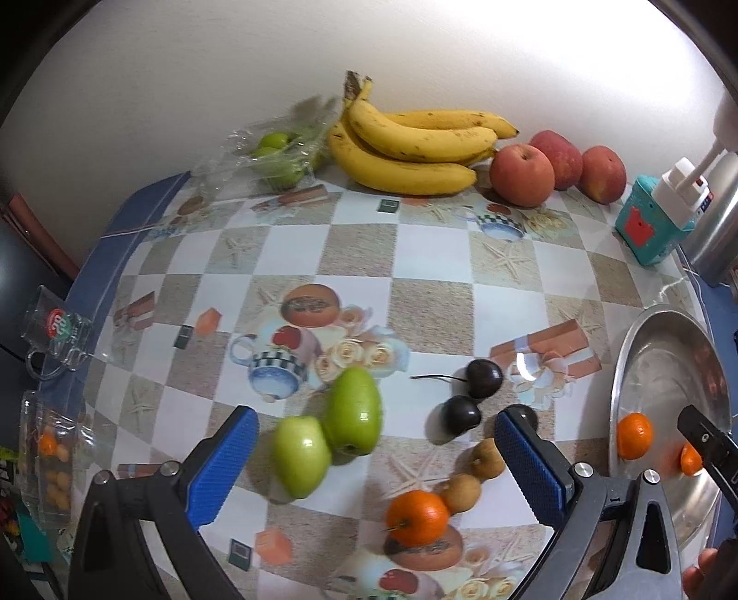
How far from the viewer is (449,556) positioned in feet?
0.45

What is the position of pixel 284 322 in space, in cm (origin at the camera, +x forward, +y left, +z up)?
(22.7, 7.4, 0.2)

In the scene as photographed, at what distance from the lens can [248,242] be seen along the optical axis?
0.27 metres

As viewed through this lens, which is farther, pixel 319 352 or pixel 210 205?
pixel 210 205

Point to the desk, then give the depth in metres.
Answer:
(434, 304), 0.218 metres

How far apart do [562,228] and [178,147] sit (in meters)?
0.63

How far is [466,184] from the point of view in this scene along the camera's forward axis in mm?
259

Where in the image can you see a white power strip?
(683, 194)

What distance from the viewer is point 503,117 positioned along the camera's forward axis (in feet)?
0.91

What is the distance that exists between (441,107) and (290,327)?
33.8 centimetres

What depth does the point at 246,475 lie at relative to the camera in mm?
174

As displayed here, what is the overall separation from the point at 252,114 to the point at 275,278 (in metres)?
0.31

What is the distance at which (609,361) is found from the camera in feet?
0.59

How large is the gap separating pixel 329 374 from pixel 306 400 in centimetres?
2.5

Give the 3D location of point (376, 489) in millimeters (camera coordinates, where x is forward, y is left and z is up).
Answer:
(165, -1, -108)

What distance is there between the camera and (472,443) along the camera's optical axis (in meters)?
0.17

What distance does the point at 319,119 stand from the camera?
0.32m

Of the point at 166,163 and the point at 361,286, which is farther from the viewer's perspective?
the point at 166,163

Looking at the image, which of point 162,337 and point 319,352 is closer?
point 319,352

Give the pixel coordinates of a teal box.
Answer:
(646,231)
